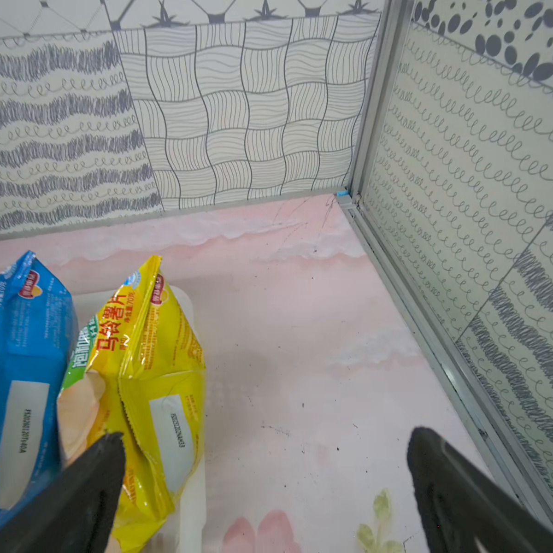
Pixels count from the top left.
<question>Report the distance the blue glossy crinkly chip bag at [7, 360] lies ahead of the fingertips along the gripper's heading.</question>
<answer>Along the tool axis, the blue glossy crinkly chip bag at [7, 360] sits beyond the tool tip by 86 millimeters.</answer>
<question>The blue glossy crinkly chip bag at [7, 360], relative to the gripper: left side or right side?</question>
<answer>In the photo, the blue glossy crinkly chip bag at [7, 360] is found to the left of the gripper.</answer>
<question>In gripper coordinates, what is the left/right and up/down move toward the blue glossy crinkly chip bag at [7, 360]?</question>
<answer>To center the blue glossy crinkly chip bag at [7, 360] on the tool axis, the gripper moves 161 millimeters to the left and 45 millimeters down.</answer>
